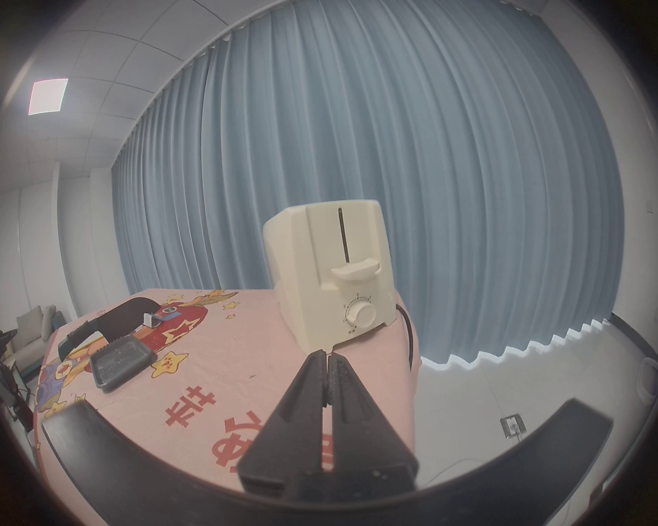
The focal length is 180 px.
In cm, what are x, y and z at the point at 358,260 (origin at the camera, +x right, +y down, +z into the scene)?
(3.1, -0.3, 18.7)

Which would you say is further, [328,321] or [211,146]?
[211,146]

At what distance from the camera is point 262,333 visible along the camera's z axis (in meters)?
0.242

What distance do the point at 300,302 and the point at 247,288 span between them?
106.7 centimetres

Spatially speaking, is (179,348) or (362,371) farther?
(179,348)

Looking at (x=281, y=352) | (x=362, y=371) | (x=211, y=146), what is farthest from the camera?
(x=211, y=146)

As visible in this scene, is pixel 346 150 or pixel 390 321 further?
pixel 346 150

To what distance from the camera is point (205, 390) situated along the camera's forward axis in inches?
5.33

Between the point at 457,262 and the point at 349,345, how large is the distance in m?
0.816

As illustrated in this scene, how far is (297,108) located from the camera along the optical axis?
775mm

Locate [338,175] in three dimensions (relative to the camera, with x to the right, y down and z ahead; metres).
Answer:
(0.044, -0.435, 0.824)

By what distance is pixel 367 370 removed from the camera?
153 millimetres

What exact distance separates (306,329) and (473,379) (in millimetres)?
1168

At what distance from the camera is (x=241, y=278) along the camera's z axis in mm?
1087

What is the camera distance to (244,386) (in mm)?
145

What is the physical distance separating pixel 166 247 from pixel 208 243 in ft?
2.434

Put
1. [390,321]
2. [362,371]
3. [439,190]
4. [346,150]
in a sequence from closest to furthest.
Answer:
[362,371] < [390,321] < [439,190] < [346,150]

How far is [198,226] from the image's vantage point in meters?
1.103

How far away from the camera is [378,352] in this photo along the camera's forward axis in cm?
17.6

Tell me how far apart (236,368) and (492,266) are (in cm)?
104.4

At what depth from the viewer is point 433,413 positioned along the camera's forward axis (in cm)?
64.8

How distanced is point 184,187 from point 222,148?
470 millimetres

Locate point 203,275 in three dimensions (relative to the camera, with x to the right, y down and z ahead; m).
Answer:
(-0.977, 0.097, 1.208)
